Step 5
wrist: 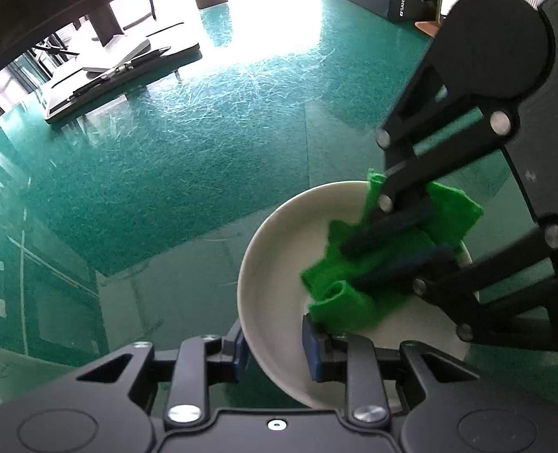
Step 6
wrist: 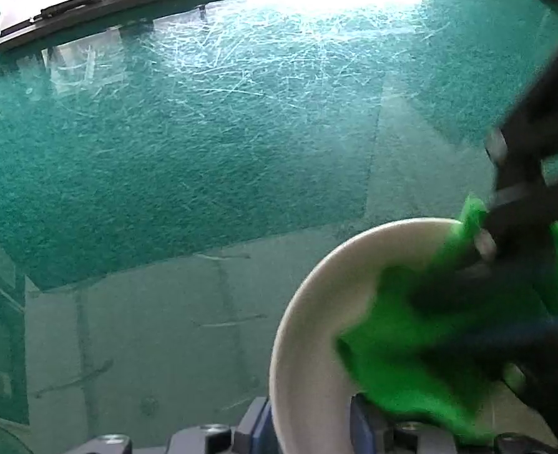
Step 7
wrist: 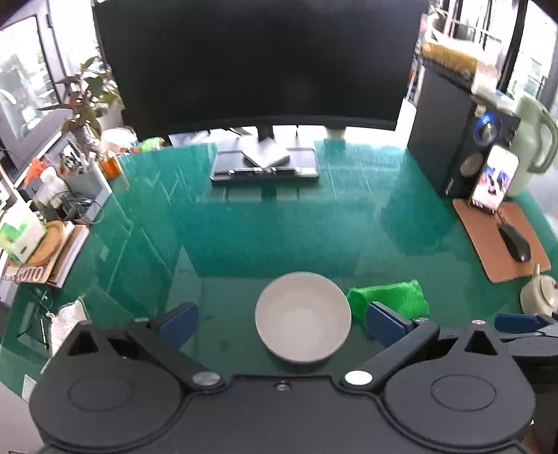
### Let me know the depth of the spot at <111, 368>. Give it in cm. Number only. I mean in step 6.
17.9

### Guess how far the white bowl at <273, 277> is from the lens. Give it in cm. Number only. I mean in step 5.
14.6

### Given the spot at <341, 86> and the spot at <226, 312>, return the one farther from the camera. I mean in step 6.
spot at <341, 86>

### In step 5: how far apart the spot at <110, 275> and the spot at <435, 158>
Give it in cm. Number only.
21.1

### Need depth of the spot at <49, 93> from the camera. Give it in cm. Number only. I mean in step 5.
33.5

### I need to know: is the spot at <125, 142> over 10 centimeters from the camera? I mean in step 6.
yes

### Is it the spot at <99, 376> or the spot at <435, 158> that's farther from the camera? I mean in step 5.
spot at <435, 158>

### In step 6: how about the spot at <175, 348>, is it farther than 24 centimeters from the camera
no

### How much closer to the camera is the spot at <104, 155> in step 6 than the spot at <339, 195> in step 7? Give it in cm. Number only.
23.3

